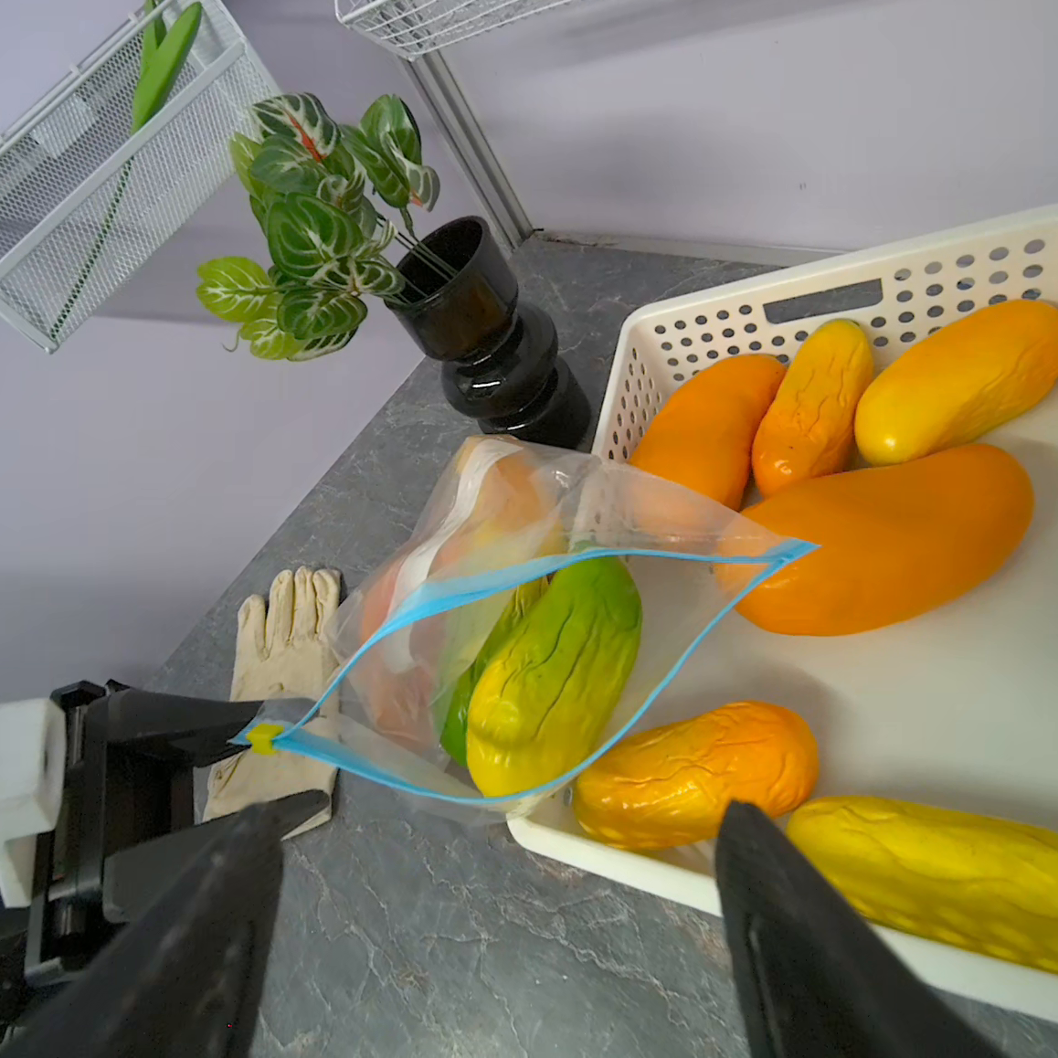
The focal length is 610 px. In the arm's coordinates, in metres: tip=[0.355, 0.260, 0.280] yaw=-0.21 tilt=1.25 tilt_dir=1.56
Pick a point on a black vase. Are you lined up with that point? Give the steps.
Black vase: pixel (509, 382)
Going straight down, the gripper lands at: (800, 1005)
Gap right in the image ≈ -0.086 m
Gap up in the image ≈ 0.347 m
Image right, in the arm's axes = (cos(yaw), sin(yaw)) = (cos(-0.21), sin(-0.21)) = (0.978, -0.208)
Image up, in the arm's axes = (-sin(yaw), cos(yaw)) = (0.208, 0.978)
Move = gap right × image right + gap up × image up = -0.086 × (0.978, -0.208) + 0.347 × (0.208, 0.978) = (-0.012, 0.357) m
Target = tip + move = (0.355, 0.260) + (-0.012, 0.357) = (0.343, 0.617) m
Length of the move = √((-0.012)² + 0.357²) = 0.357 m
Lined up (within 0.02 m)? 0.357 ≥ 0.02, so no
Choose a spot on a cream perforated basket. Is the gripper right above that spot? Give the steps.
Cream perforated basket: pixel (1051, 702)
Going straight down, the gripper lands at: (800, 1005)
Gap right in the image ≈ 0.135 m
Gap up in the image ≈ 0.095 m
Image right, in the arm's axes = (cos(yaw), sin(yaw)) = (cos(-0.21), sin(-0.21)) = (0.978, -0.208)
Image up, in the arm's axes = (-sin(yaw), cos(yaw)) = (0.208, 0.978)
Move = gap right × image right + gap up × image up = 0.135 × (0.978, -0.208) + 0.095 × (0.208, 0.978) = (0.152, 0.065) m
Target = tip + move = (0.355, 0.260) + (0.152, 0.065) = (0.507, 0.325) m
Length of the move = √(0.152² + 0.065²) = 0.165 m
Lined up (within 0.02 m)? 0.165 ≥ 0.02, so no
